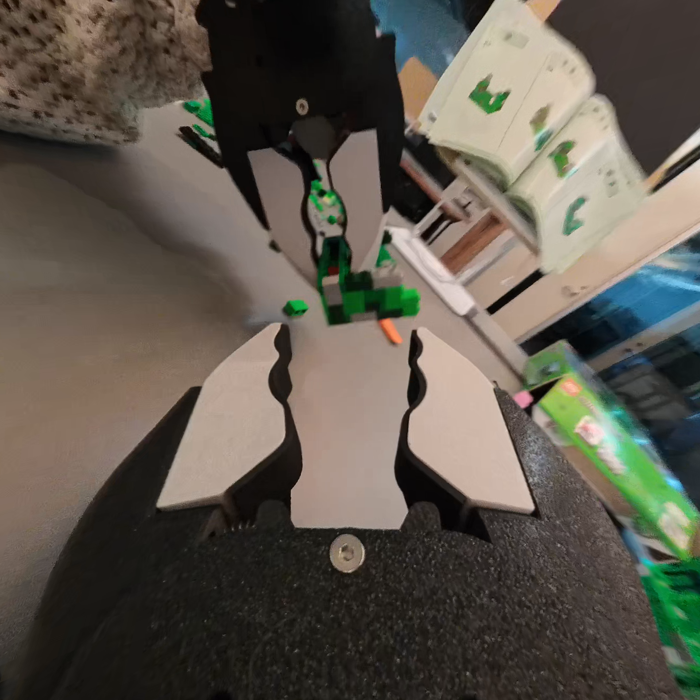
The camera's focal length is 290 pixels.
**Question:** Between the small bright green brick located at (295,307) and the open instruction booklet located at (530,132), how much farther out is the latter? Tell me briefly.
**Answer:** 18.3 cm, approximately.

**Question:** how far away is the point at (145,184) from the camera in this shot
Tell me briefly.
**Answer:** Depth: 22.1 cm.

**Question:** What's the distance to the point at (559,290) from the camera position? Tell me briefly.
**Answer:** About 331.5 cm.

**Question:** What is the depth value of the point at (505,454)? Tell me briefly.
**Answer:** Roughly 7.1 cm.

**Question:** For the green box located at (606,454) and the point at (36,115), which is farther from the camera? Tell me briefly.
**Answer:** The green box located at (606,454).

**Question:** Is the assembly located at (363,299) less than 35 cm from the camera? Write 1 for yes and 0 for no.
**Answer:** 1

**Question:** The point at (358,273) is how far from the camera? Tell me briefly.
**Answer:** It's roughly 16.9 cm from the lens.

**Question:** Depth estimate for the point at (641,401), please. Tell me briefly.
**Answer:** It's 336.3 cm away.

